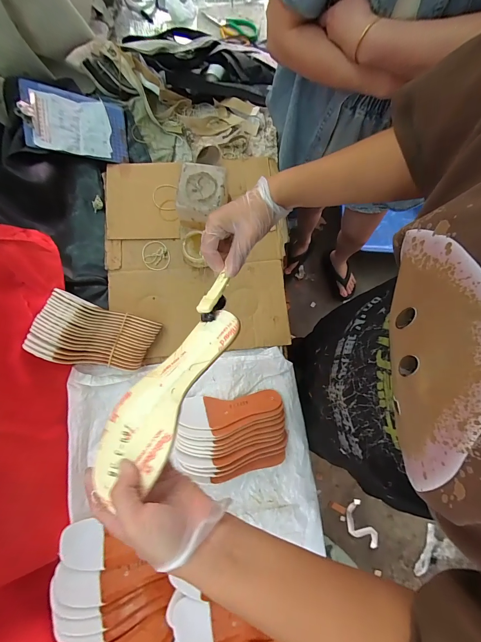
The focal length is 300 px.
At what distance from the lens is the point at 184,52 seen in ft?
2.734

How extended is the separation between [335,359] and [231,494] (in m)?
0.399

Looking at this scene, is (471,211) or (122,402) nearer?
(471,211)

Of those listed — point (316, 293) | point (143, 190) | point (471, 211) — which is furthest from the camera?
point (316, 293)

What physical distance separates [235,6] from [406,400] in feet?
4.251

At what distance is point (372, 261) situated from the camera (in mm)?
1371

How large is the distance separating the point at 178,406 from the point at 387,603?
0.252 m

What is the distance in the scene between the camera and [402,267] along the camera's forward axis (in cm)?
25.4

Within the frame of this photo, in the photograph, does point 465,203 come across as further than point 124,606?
No

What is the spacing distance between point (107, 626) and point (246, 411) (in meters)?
0.437

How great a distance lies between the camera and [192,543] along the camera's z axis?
0.818 ft

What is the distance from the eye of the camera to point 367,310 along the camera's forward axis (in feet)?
1.425

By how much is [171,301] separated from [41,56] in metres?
0.692

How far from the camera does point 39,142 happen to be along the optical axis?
27.01 inches

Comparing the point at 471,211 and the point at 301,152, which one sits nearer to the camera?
the point at 471,211

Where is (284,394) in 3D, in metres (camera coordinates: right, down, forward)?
(0.099, 0.165, 0.663)

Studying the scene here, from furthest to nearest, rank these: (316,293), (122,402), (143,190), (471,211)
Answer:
(316,293), (143,190), (122,402), (471,211)

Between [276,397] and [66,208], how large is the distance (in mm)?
684

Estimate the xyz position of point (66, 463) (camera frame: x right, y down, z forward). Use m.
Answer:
(-0.346, 0.283, 0.589)

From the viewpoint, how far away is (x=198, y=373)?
0.326 meters

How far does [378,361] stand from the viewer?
332 millimetres

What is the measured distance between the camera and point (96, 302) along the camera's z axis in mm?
712

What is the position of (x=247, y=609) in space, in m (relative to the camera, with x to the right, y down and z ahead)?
(0.006, 0.235, 0.242)
